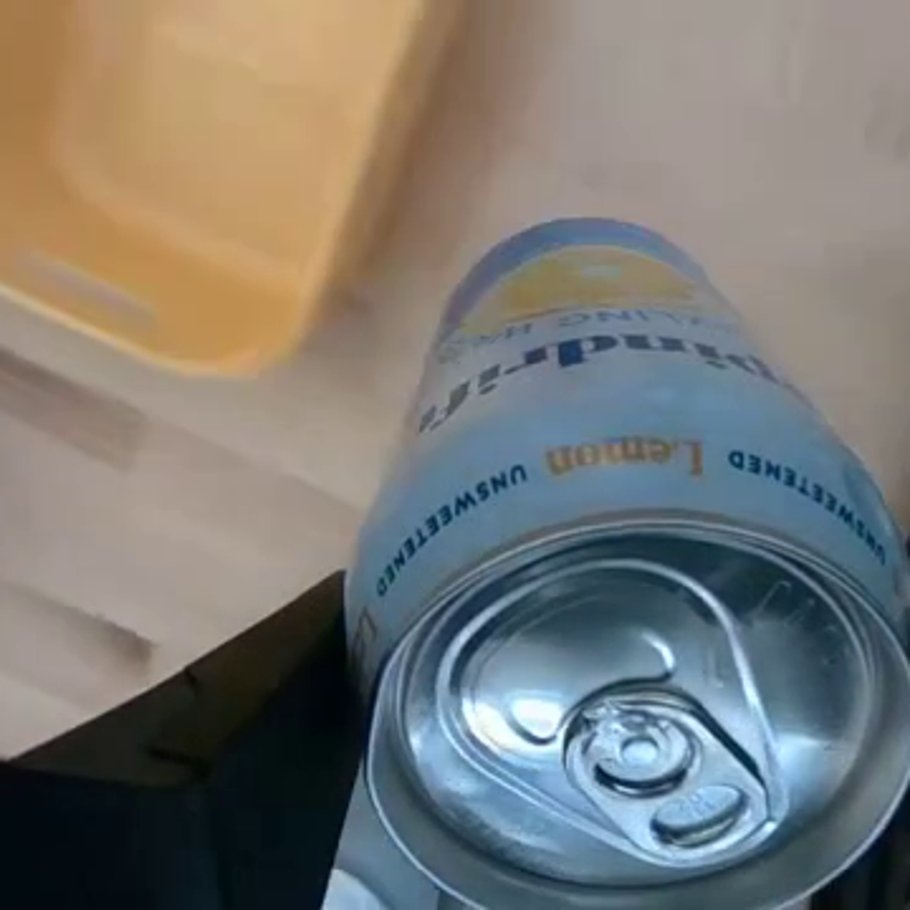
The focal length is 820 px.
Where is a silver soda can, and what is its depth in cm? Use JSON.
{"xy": [633, 592], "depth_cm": 7.5}
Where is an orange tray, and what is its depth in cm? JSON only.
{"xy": [122, 152], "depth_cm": 28.5}
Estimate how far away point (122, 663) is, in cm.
34.8
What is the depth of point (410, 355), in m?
0.30
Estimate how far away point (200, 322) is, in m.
0.25
